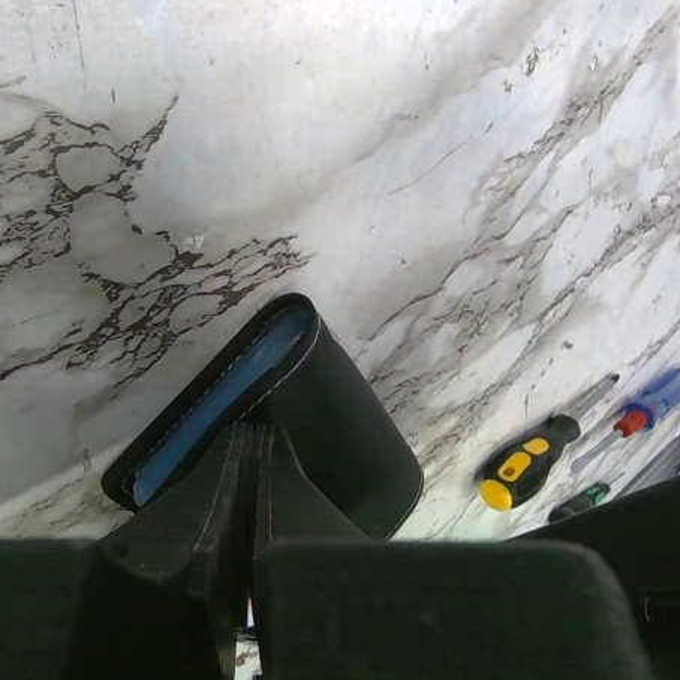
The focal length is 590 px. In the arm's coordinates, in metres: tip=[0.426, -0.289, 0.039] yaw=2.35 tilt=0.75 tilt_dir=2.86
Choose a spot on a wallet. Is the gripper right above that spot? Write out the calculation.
Wallet: at (283, 373)
Spot straight below the gripper: (209, 404)
Offset right in the picture ≈ 0.011 m
Offset up in the picture ≈ 0.015 m
Picture right, in the arm's axes = (cos(yaw), sin(yaw)) = (cos(2.35), sin(2.35)) = (-0.703, 0.711)
Picture up, in the arm's axes = (-sin(yaw), cos(yaw)) = (-0.711, -0.703)
Move = offset right * picture right + offset up * picture up = 0.011 * (-0.703, 0.711) + 0.015 * (-0.711, -0.703) = (-0.018, -0.003) m
New position = tip + move = (0.426, -0.289) + (-0.018, -0.003) = (0.408, -0.292) m
Length of the move = sqrt((-0.018)^2 + (-0.003)^2) = 0.018 m
Lined up (within 0.02 m)? 0.018 < 0.02, so yes
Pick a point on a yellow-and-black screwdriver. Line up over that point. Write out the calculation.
Yellow-and-black screwdriver: at (517, 471)
Spot straight below the gripper: (209, 404)
Offset right in the picture ≈ 0.173 m
Offset up in the picture ≈ -0.110 m
Picture right, in the arm's axes = (cos(yaw), sin(yaw)) = (cos(2.35), sin(2.35)) = (-0.703, 0.711)
Picture up, in the arm's axes = (-sin(yaw), cos(yaw)) = (-0.711, -0.703)
Move = offset right * picture right + offset up * picture up = 0.173 * (-0.703, 0.711) + (-0.110) * (-0.711, -0.703) = (-0.043, 0.200) m
New position = tip + move = (0.426, -0.289) + (-0.043, 0.200) = (0.383, -0.089) m
Length of the move = sqrt((-0.043)^2 + 0.200^2) = 0.205 m
Lined up before the move (within 0.02 m)? 0.205 >= 0.02, so no
